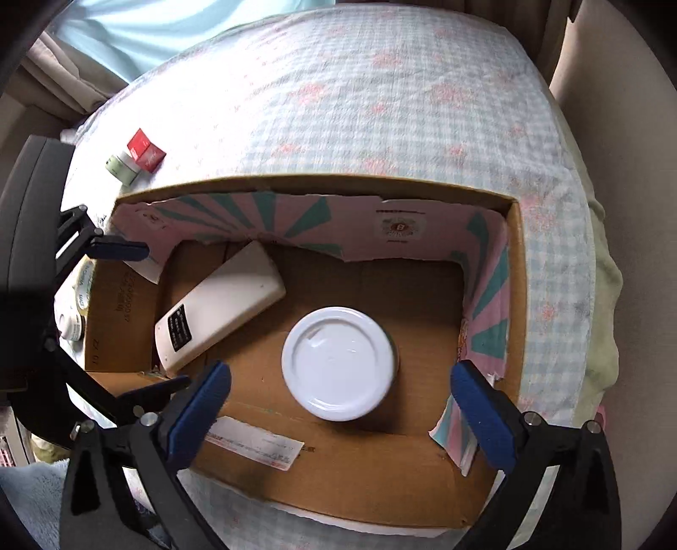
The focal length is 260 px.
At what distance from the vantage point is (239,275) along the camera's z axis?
213mm

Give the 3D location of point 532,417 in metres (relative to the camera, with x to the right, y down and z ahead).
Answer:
(0.061, 0.041, 0.058)

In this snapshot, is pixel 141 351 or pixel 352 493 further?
pixel 141 351

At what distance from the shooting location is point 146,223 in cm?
20.2

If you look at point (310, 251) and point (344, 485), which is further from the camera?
point (310, 251)

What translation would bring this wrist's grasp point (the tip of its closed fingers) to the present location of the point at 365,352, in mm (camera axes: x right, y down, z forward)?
(14, -1, 16)

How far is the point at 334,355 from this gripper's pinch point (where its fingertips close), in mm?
20

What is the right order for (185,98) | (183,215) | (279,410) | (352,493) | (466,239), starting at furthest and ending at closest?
(185,98) → (279,410) → (183,215) → (466,239) → (352,493)

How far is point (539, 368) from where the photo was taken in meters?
0.164

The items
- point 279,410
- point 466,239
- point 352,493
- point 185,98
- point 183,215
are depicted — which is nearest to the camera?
point 352,493

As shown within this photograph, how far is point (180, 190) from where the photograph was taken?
148mm

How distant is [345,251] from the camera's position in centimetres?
18.9

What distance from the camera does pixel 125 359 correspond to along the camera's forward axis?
0.619 ft

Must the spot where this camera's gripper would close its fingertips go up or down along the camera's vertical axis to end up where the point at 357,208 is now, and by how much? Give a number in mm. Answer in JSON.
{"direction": "up", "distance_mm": 80}

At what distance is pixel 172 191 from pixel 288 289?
4.89 inches

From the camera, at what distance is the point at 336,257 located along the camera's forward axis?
8.02 inches

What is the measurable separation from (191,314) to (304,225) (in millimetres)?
139

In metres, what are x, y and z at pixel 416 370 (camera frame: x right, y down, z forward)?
(0.058, 0.060, 0.180)

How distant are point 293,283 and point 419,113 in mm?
222

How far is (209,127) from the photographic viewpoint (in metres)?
0.282

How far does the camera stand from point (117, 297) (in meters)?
0.184

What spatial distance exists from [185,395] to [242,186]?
0.116 metres

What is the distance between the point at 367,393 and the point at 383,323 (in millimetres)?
64

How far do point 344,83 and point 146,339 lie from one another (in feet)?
1.230

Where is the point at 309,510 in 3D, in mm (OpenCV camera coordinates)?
(-14, 106, 91)

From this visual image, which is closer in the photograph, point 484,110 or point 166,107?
point 484,110

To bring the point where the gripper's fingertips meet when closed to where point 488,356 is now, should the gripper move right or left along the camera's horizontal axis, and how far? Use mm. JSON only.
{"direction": "right", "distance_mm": 74}
